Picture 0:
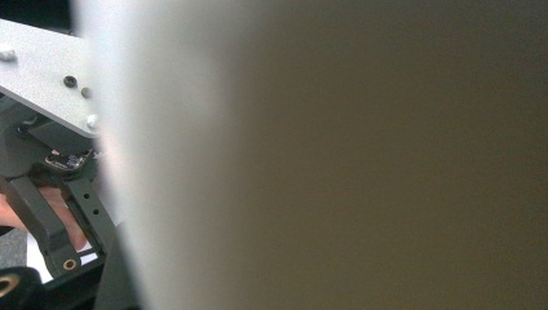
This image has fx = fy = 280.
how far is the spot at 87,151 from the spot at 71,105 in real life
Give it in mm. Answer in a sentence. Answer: The real-world distance between the spot at 71,105 and the spot at 87,151 is approximately 49 mm.
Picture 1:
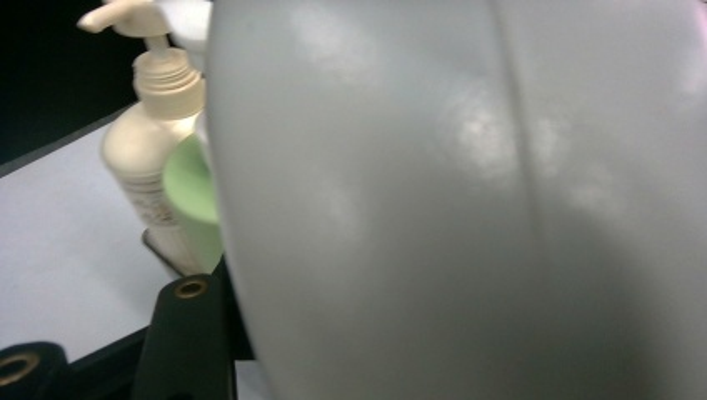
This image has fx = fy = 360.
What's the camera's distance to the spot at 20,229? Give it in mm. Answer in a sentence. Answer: Measured from the camera, the spot at 20,229 is 371 mm away.
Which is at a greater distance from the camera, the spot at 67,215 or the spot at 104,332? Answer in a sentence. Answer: Between the spot at 67,215 and the spot at 104,332, the one lying at greater depth is the spot at 67,215.
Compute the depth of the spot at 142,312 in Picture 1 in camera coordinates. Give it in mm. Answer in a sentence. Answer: The spot at 142,312 in Picture 1 is at a depth of 322 mm.
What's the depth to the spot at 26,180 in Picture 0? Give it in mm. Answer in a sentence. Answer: Measured from the camera, the spot at 26,180 in Picture 0 is 138 mm away.
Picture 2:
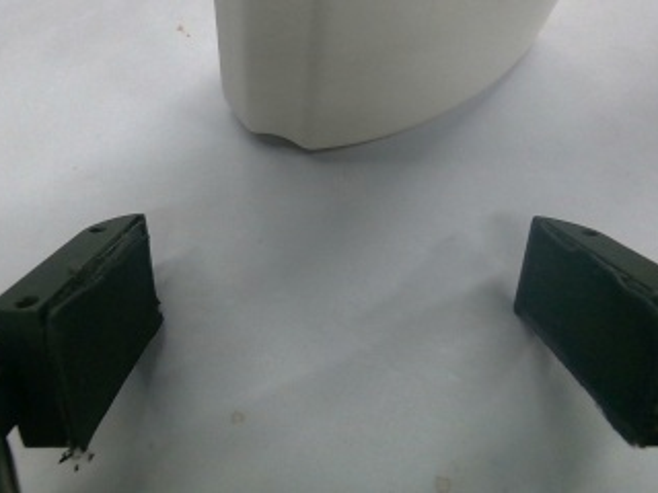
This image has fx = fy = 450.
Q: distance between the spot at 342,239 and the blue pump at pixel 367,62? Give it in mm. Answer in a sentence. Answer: From the spot at 342,239 to the blue pump at pixel 367,62 it is 41 mm.
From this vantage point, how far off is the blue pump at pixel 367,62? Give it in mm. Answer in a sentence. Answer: The scene depth at the blue pump at pixel 367,62 is 97 mm.
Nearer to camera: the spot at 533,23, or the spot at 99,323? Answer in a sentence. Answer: Between the spot at 99,323 and the spot at 533,23, the nearer to the camera turns out to be the spot at 99,323.
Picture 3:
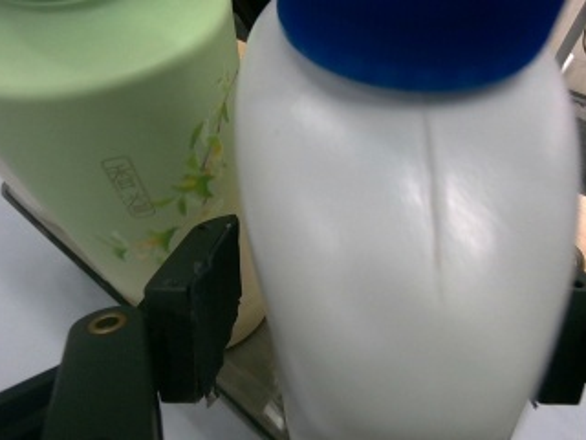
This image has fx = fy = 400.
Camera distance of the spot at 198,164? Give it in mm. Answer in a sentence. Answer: The spot at 198,164 lies at roughly 120 mm from the camera.
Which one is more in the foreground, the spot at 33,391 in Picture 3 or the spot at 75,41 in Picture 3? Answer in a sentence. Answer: Looking at the spot at 33,391 in Picture 3 and the spot at 75,41 in Picture 3, what sits nearer the lens is the spot at 33,391 in Picture 3.
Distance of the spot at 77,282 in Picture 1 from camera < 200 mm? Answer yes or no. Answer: No
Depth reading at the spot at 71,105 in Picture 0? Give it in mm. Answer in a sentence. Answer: The spot at 71,105 in Picture 0 appears at a camera distance of 121 mm.
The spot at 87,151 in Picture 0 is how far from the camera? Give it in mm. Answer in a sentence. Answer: Along the camera's viewing axis, the spot at 87,151 in Picture 0 is 161 mm out.
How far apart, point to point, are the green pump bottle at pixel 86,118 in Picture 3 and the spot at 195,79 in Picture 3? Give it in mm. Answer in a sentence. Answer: The estimated distance from the spot at 195,79 in Picture 3 to the green pump bottle at pixel 86,118 in Picture 3 is 27 mm.
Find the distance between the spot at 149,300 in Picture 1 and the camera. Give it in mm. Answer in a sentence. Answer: From the lens, the spot at 149,300 in Picture 1 is about 329 mm away.
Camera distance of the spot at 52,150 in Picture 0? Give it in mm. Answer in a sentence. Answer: The spot at 52,150 in Picture 0 lies at roughly 145 mm from the camera.
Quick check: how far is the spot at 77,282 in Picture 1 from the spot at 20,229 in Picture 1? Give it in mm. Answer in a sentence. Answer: The 3D distance between the spot at 77,282 in Picture 1 and the spot at 20,229 in Picture 1 comes to 103 mm.
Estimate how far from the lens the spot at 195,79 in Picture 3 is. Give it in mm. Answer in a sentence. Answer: The z-distance from the camera to the spot at 195,79 in Picture 3 is 103 mm.
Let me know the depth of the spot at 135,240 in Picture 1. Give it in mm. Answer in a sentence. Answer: Measured from the camera, the spot at 135,240 in Picture 1 is 369 mm away.
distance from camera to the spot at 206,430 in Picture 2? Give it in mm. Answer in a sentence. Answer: The estimated depth of the spot at 206,430 in Picture 2 from the camera is 92 mm.
